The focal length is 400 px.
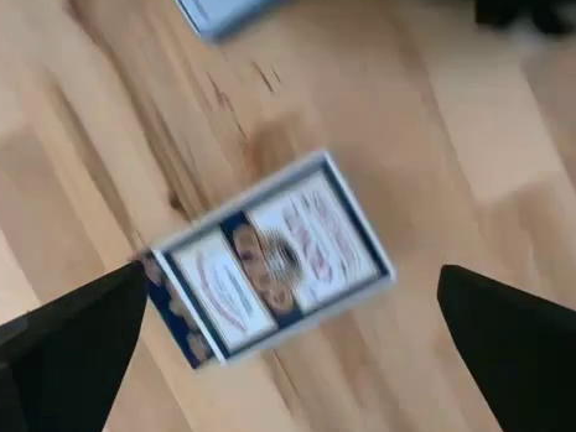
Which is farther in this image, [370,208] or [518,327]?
[370,208]

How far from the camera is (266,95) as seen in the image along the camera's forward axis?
185 millimetres

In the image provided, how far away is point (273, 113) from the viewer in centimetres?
18.6

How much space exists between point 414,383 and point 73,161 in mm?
201

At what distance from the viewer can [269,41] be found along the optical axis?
7.12 inches

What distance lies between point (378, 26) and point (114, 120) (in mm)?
129

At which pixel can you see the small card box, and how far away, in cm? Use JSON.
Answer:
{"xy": [266, 255], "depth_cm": 17.4}

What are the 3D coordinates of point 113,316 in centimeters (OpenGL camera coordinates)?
(-3.7, -2.1, -8.3)

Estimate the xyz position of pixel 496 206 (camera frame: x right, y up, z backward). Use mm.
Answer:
(94, 4, -189)

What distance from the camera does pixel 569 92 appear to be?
182 mm

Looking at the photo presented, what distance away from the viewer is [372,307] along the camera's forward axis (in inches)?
7.77

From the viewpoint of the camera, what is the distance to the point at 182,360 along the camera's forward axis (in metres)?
0.204

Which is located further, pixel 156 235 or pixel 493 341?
pixel 156 235

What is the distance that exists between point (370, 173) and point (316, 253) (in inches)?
1.82

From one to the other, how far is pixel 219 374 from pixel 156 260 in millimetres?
69

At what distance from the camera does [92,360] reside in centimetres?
7.5

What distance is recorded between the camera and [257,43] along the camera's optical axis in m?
0.181
